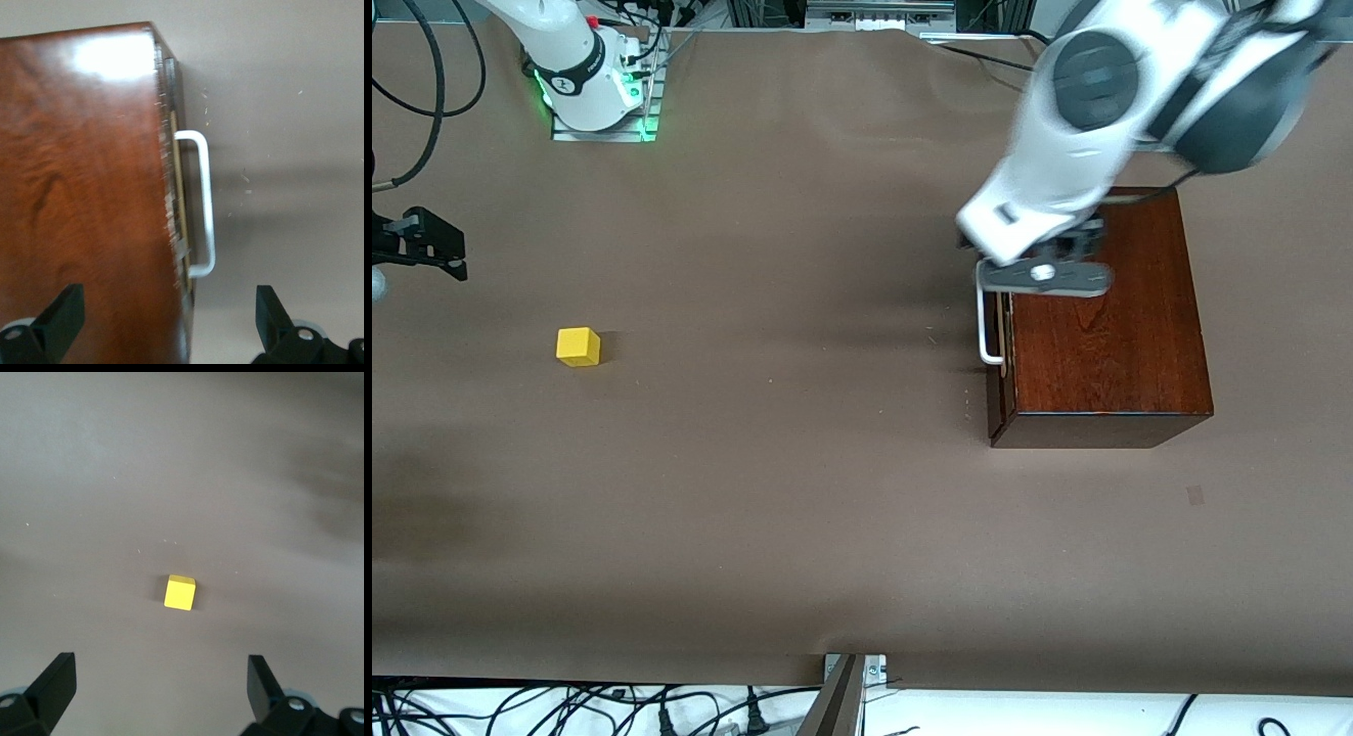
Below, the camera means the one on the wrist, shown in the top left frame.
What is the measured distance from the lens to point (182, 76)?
433mm

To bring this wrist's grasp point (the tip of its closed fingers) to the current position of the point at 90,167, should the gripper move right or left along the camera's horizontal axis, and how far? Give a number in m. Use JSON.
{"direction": "left", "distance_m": 0.073}

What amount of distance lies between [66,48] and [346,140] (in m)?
0.40

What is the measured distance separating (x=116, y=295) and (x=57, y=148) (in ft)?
0.50

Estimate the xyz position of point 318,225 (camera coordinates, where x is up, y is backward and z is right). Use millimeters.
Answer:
(-71, -473, 224)

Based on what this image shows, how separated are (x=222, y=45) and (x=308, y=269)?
38.5 centimetres

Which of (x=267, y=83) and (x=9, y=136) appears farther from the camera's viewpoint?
(x=267, y=83)

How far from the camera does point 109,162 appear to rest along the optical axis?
10.13 inches

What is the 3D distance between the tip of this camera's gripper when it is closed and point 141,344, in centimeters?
17.9

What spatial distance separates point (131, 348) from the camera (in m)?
0.31

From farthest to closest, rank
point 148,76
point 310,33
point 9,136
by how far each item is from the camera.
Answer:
point 310,33, point 9,136, point 148,76

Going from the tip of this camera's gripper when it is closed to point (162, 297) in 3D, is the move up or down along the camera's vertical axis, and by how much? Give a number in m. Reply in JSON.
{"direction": "down", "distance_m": 0.048}

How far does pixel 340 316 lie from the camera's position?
1.680ft

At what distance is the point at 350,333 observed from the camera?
0.52 meters

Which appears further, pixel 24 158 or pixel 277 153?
pixel 277 153

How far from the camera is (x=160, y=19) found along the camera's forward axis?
0.42 metres

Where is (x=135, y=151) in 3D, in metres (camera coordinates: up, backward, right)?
(0.026, -0.253, -0.039)

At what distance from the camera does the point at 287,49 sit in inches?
16.28

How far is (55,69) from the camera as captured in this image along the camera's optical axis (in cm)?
24.2

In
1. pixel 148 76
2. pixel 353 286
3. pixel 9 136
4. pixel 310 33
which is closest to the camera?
pixel 148 76

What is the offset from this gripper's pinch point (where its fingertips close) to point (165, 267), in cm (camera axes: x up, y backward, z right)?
(-1.8, -11.4, -0.9)

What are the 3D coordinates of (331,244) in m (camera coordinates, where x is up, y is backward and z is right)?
(-0.104, -0.480, 0.249)

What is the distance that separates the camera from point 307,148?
0.44 metres

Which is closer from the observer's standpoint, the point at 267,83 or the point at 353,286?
the point at 267,83

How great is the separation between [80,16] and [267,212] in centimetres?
41.0

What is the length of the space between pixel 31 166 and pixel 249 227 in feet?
1.12

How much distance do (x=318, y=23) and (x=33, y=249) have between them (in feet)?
1.49
